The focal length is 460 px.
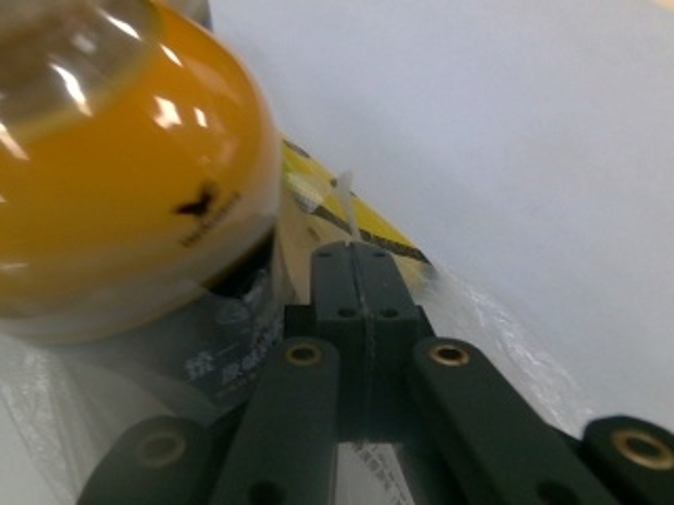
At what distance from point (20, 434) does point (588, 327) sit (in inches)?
8.70

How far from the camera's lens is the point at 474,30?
0.285 metres

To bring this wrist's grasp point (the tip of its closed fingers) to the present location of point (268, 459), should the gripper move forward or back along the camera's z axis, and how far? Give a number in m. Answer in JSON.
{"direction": "back", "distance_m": 0.062}

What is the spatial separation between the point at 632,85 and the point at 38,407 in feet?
1.049

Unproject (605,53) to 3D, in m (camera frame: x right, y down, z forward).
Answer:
(0.150, -0.112, 0.265)

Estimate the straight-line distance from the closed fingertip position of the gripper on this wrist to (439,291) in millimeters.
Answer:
89

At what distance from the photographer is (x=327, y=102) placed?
10.17 inches

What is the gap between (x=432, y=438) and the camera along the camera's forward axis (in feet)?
0.221

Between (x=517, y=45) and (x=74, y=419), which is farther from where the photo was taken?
(x=517, y=45)

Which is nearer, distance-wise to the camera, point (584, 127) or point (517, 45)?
point (584, 127)

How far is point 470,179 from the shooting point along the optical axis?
22.3 centimetres

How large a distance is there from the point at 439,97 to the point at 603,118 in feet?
0.268

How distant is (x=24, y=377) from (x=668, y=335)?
0.250 metres

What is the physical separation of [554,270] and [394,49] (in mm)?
166

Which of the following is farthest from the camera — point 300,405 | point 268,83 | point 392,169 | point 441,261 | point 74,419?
point 268,83

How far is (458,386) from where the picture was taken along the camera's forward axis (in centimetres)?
6.5

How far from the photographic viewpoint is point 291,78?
0.272 meters

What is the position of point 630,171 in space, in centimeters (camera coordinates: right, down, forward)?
(13.5, -3.8, 22.0)

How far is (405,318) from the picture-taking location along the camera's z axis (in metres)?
0.082

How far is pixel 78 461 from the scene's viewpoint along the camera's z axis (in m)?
0.158

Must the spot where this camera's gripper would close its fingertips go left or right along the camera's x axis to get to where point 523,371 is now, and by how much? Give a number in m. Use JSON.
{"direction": "right", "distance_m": 0.067}

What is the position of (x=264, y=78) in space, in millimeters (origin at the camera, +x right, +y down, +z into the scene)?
(-44, -105, 274)

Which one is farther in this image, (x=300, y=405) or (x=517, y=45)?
(x=517, y=45)

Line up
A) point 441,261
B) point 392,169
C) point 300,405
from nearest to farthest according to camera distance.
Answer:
point 300,405, point 441,261, point 392,169

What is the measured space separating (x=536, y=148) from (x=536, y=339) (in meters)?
0.102

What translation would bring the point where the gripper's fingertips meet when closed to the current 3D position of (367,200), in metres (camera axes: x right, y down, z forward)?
(0.013, -0.031, 0.106)

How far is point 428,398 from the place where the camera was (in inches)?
2.57
